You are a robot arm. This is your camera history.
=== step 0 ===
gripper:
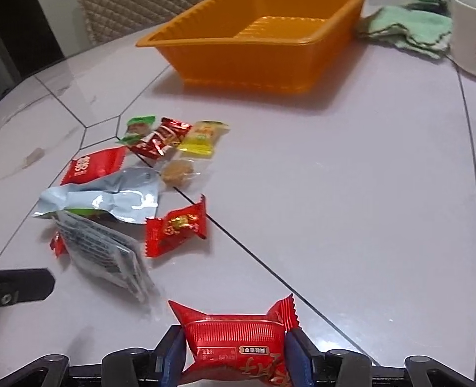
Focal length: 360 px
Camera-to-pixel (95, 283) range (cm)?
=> 24.4 centimeters
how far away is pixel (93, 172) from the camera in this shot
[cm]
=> 29.5 centimeters
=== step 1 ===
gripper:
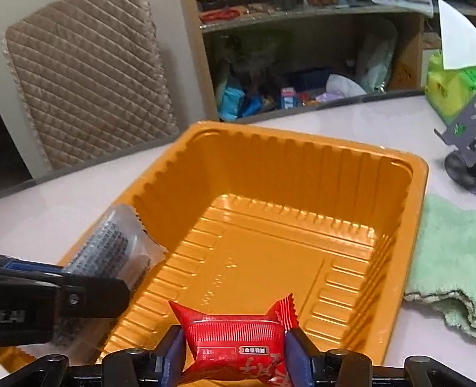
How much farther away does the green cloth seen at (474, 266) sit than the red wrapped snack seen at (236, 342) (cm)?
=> 9.6 centimeters
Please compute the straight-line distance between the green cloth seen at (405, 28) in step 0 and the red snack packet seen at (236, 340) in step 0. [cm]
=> 40.9 centimeters
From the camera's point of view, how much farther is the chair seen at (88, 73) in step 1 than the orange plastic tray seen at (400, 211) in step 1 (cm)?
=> 69.7 centimeters
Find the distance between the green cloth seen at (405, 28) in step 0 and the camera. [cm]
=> 37.9 centimeters
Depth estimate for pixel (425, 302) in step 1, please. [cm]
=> 22.3 centimeters
